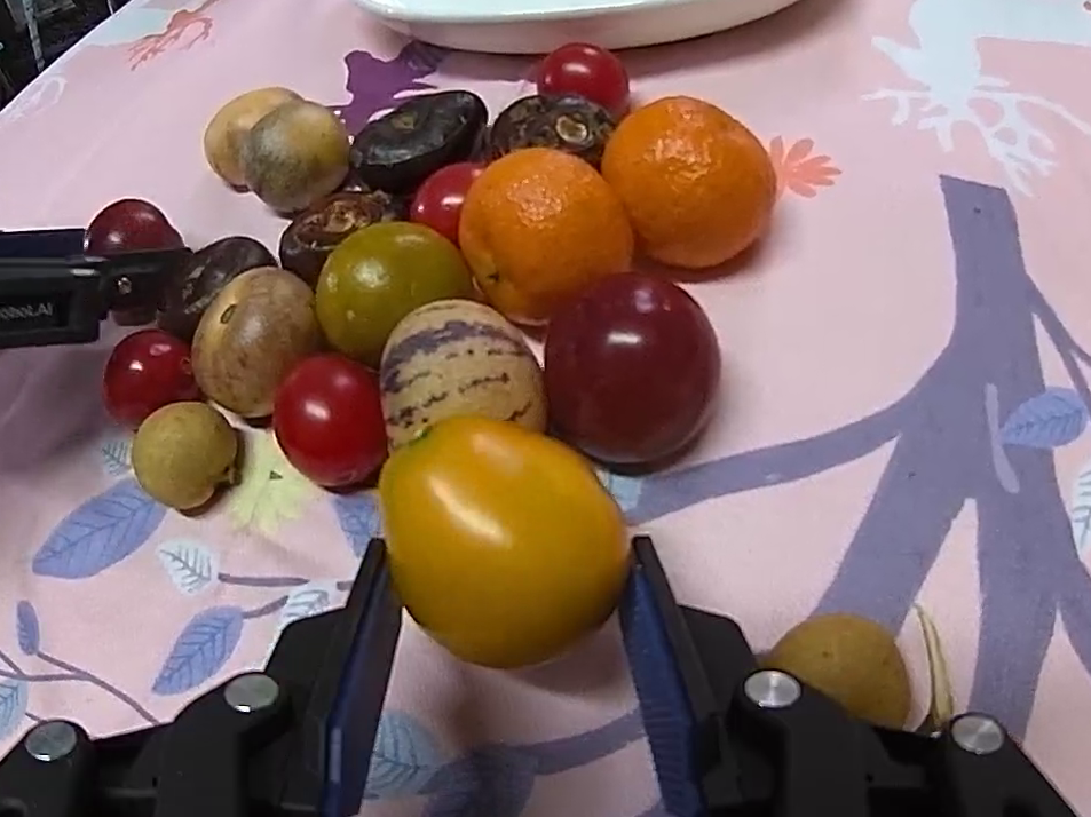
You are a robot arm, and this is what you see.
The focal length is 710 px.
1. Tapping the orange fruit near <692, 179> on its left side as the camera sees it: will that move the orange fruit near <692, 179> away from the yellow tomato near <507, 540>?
yes
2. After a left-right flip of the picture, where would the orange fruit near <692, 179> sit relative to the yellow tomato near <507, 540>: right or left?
left
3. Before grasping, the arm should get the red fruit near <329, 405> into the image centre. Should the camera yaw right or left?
left
